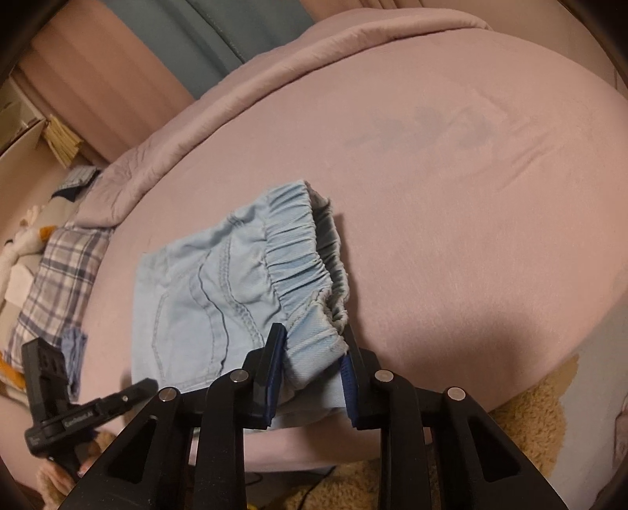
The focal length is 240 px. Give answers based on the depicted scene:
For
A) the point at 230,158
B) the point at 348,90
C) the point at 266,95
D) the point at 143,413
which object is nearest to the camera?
the point at 143,413

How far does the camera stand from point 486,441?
0.04 meters

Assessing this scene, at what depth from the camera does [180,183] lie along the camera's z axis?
1.542 ft

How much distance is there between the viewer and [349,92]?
0.30 metres

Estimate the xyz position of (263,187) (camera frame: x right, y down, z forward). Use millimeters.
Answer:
(-53, -91, 252)

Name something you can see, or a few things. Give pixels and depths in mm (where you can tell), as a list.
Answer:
- soft toy [27,235]
- brown shaggy rug [522,431]
- plaid pillow [59,270]
- elastic waistband [302,254]: 131 mm
- rolled pink blanket [274,75]: 463 mm

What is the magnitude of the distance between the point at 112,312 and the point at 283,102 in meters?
0.55

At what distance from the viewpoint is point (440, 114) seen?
0.588 ft

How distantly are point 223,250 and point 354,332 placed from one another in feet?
0.38

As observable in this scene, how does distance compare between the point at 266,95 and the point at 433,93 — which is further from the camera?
the point at 266,95

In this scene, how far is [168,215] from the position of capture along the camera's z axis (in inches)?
15.67

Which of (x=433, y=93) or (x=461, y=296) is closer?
(x=461, y=296)

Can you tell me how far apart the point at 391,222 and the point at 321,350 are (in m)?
0.10

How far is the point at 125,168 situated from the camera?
33.09 inches

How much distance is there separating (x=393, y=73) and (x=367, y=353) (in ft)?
1.35

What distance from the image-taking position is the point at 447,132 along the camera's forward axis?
165 mm

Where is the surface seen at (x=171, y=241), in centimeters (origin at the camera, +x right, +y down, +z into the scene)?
(-21.6, -4.5, 32.5)

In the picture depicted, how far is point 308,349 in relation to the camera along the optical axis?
0.10 metres
